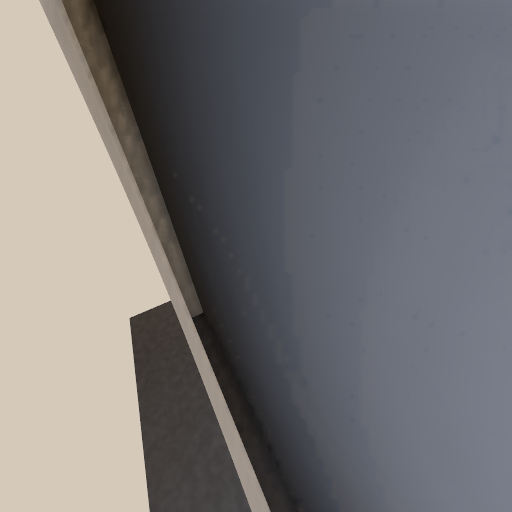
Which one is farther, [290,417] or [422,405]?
[290,417]

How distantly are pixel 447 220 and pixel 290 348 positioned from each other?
0.249 meters

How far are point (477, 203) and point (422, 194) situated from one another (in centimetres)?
1.8

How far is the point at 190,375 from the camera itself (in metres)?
1.400

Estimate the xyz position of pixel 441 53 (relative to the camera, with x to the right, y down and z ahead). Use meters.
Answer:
(0.059, -0.065, 0.070)

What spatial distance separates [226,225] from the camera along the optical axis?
13.64 inches

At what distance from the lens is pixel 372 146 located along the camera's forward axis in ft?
0.329

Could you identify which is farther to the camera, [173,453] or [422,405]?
[173,453]

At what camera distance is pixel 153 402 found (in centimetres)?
129.2

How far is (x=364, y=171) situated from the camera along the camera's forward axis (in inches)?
4.25

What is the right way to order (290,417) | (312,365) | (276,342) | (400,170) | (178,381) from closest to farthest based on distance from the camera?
(400,170), (312,365), (276,342), (290,417), (178,381)

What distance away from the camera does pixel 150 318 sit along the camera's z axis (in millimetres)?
1811

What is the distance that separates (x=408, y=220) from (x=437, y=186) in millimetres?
18

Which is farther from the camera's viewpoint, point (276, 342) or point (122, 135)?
point (122, 135)

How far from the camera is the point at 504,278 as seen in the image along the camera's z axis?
0.251 ft

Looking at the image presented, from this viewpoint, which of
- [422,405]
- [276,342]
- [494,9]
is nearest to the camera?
[494,9]

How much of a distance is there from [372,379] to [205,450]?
1.321 meters

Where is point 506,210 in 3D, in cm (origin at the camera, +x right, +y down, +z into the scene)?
(8.0, -1.4, 7.0)

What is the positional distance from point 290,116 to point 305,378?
0.287 meters

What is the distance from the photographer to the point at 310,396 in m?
0.290

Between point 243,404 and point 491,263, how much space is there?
1.440m

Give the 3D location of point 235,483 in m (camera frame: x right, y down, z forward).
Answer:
(-0.092, 1.023, 0.989)

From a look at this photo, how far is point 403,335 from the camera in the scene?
0.403 ft
